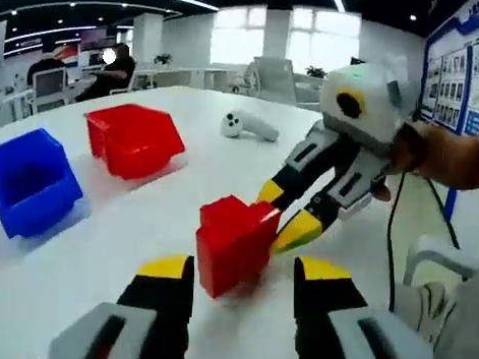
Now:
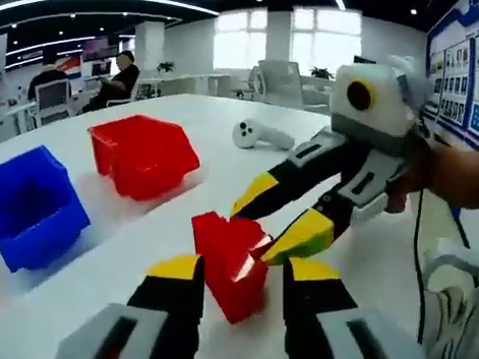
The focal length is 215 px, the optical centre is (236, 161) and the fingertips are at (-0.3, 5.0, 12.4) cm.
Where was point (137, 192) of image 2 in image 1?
[127, 172]
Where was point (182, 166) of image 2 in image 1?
[169, 150]
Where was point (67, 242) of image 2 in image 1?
[61, 212]
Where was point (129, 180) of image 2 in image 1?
[120, 161]
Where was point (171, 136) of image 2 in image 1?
[160, 123]
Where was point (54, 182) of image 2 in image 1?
[52, 159]
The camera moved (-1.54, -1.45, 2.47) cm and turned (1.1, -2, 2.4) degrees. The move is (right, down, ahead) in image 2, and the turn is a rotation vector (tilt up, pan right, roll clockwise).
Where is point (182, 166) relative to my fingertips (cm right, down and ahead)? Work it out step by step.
In image 1: (169, 150)
Lens distortion: small
Corrected for the turn = (169, 150) rotated by (-1.1, 2, -2.4) degrees = (177, 157)
Disparity in y = 157 - 166 = -9 px, too small to triangulate
Estimated depth: about 29.2 cm
Right of the camera: about -7.5 cm
Down from the camera: about 0.7 cm
Offset = (right, down, depth) - fingertips = (-7.5, 0.7, 29.2) - (-0.3, 5.0, 12.4) = (-7.2, -4.3, 16.8) cm
Would the fingertips close on that exact spot? no
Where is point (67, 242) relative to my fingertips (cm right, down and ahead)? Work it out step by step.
In image 1: (61, 212)
Lens distortion: too large to triangulate
Estimated depth: about 16.2 cm
Right of the camera: about -17.9 cm
Down from the camera: about 8.5 cm
Offset = (right, down, depth) - fingertips = (-17.9, 8.5, 16.2) - (-0.3, 5.0, 12.4) = (-17.6, 3.5, 3.8) cm
Would the fingertips close on that exact spot? no
